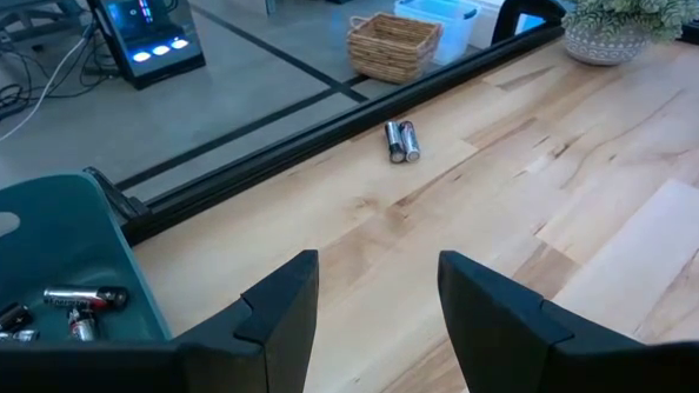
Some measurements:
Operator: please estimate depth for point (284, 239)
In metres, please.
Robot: about 0.288 m
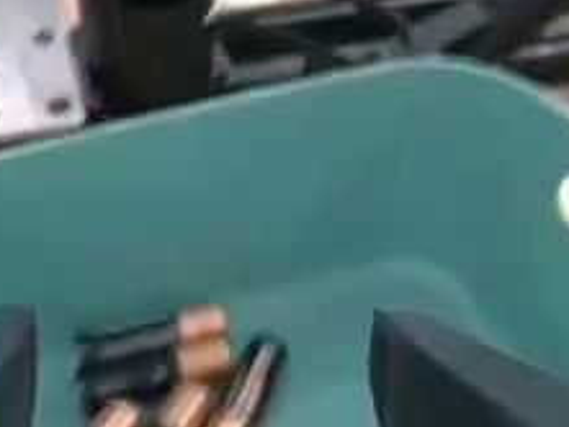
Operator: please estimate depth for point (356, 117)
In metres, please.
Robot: about 0.268 m
